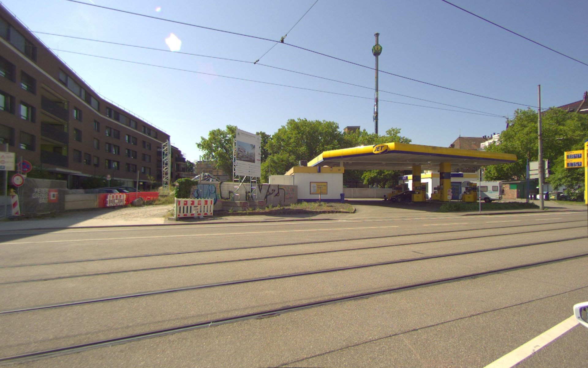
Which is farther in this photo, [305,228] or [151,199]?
[151,199]

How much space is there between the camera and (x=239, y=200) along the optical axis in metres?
20.0

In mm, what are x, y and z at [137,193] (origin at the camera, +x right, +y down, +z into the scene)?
(-14315, 630, 27185)

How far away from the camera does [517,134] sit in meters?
60.7

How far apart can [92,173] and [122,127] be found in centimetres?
1960

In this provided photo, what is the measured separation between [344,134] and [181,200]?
2314 inches

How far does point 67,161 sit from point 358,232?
4491 centimetres

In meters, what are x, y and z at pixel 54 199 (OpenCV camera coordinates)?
(-14.31, 0.77, 17.82)

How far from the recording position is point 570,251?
7.57 meters

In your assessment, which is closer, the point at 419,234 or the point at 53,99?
the point at 419,234

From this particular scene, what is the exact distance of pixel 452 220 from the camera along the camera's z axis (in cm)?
1465

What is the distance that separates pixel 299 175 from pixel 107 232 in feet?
71.2

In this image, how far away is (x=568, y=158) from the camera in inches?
1564

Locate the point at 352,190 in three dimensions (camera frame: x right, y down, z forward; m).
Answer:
(11.80, 0.82, 63.49)

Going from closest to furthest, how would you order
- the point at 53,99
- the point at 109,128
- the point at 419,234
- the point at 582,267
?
1. the point at 582,267
2. the point at 419,234
3. the point at 53,99
4. the point at 109,128

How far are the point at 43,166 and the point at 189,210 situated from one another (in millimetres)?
24043

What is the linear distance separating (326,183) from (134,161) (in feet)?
174

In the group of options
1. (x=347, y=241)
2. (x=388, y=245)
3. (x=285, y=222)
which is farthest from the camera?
(x=285, y=222)

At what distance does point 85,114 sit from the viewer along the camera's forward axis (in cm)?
4716

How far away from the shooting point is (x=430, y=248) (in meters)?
7.66

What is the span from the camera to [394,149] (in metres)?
26.7

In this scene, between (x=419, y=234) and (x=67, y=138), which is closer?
(x=419, y=234)

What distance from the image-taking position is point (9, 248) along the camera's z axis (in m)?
7.51
